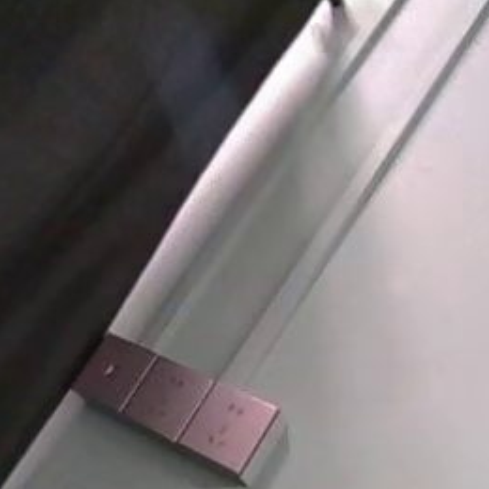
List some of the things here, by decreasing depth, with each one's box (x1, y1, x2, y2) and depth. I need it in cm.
1. power outlet box: [122, 355, 214, 442]; 83.9 cm
2. power outlet box: [177, 382, 284, 485]; 79.1 cm

